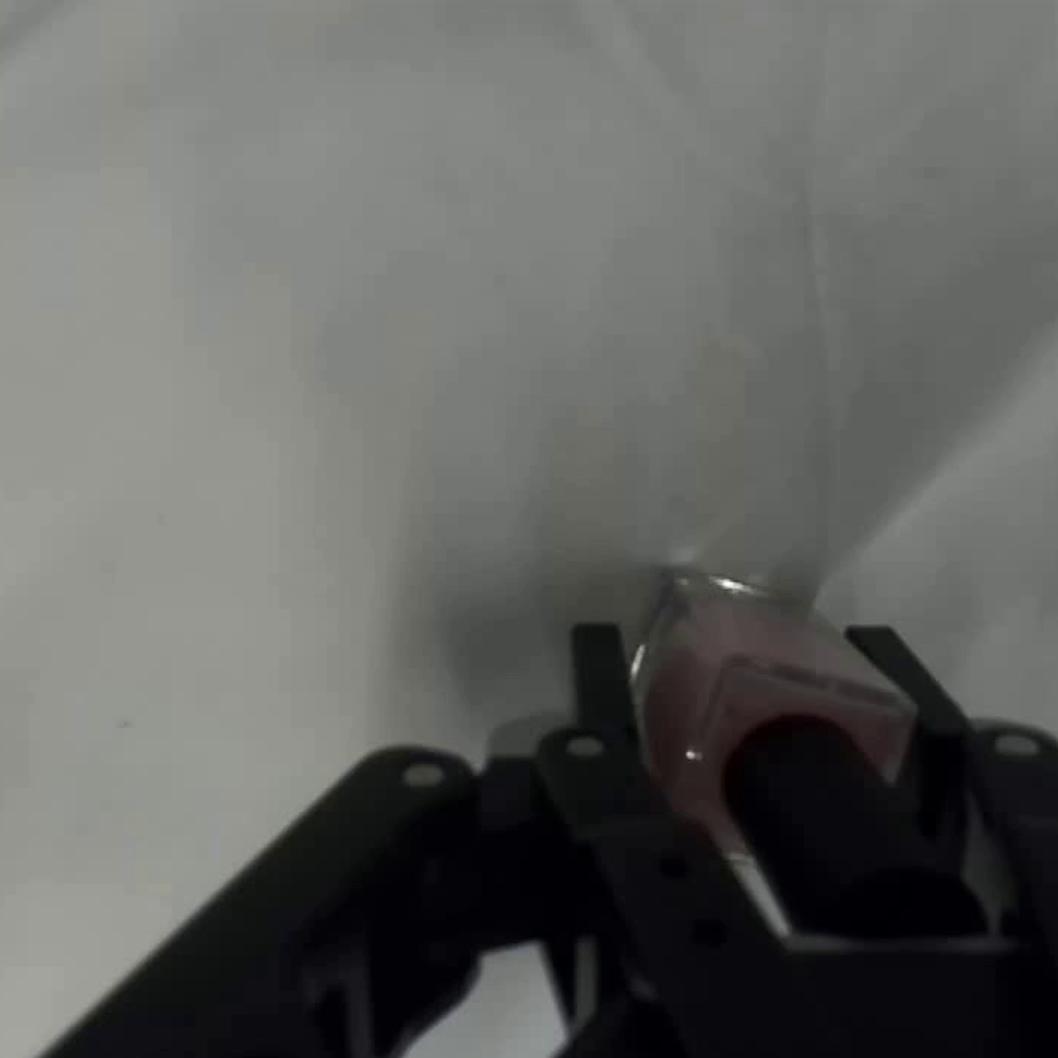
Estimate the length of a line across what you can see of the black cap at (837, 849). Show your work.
True size ≈ 1.7 cm
Opposite edges: (773, 886), (908, 809)
Size in the image = √((908 − 773)² + (886 − 809)²) = 155 px
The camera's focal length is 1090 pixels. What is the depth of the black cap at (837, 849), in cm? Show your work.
Depth = focal length × true size / size in the image = 1090 × 1.7 / 155 = 12.0 cm
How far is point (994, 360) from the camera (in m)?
0.174
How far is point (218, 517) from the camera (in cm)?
16.9
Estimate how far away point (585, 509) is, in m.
0.174
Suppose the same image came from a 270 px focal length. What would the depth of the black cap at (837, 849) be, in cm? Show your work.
Depth = focal length × true size / size in the image = 270 × 1.7 / 155 = 3.0 cm
